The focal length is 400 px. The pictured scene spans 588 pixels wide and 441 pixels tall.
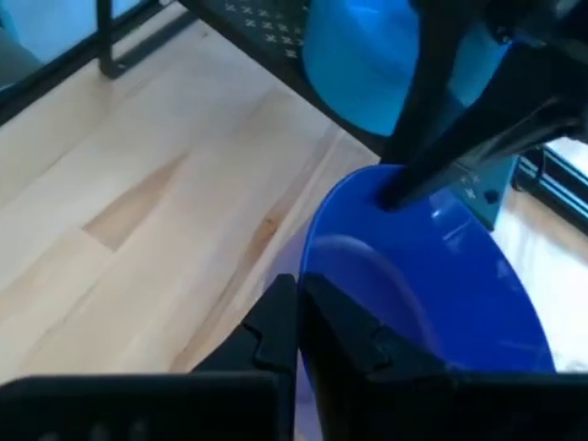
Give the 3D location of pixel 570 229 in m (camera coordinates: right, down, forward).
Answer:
(0.336, 0.011, 0.506)

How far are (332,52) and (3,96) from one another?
26.5cm

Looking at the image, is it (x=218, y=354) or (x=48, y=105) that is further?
(x=48, y=105)

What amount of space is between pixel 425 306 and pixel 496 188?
0.128 m

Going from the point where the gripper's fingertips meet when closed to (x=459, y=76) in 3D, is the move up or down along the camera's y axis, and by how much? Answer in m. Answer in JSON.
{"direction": "up", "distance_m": 0.074}

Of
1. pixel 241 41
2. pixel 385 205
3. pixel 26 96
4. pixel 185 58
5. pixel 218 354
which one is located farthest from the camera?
pixel 185 58

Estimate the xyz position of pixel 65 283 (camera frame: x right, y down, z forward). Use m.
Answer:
(-0.159, 0.044, 0.264)

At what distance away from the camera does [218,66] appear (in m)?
0.396

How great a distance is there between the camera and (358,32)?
191 mm

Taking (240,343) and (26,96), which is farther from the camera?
(26,96)

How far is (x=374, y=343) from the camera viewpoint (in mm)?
68

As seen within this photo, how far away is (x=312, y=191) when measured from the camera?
378mm

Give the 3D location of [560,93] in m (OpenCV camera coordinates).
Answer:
(0.084, -0.040, 0.131)

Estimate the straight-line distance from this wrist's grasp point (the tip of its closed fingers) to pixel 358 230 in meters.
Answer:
0.062

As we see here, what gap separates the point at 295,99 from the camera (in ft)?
1.370

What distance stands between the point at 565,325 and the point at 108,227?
46.1cm

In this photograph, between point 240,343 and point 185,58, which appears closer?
point 240,343

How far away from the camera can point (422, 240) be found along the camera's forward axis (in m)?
0.175

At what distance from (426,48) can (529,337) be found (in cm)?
12.2

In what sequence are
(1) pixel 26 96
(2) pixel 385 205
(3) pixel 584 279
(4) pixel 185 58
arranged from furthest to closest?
(3) pixel 584 279 → (4) pixel 185 58 → (1) pixel 26 96 → (2) pixel 385 205

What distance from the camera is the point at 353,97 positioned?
0.215m

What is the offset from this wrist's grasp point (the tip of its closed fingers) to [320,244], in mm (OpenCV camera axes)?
(7, -10, 43)

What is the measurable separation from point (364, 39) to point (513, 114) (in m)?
0.082

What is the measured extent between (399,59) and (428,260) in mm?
94

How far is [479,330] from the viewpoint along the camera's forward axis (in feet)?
0.562

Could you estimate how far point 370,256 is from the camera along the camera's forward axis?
171 millimetres

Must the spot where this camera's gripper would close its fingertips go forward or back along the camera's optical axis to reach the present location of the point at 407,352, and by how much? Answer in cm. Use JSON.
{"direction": "back", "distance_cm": 4.4}
